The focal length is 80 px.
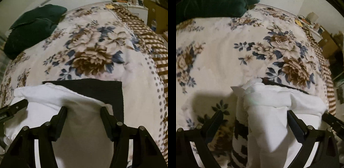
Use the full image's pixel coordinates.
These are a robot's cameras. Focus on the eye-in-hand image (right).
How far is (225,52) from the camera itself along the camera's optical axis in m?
0.22

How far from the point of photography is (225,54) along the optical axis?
0.22m

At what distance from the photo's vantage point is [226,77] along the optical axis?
0.660 ft

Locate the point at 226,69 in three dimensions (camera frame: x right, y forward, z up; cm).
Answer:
(-9.4, 20.7, 4.1)

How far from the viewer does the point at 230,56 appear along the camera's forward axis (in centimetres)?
22.0

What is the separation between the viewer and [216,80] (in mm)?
192

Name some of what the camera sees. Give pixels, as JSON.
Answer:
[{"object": "small white garment", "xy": [269, 113]}, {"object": "floral blanket", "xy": [211, 62]}]

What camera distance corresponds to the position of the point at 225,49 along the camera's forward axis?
0.22m

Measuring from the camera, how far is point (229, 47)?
22.7cm

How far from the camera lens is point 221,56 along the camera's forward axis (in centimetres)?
21.4
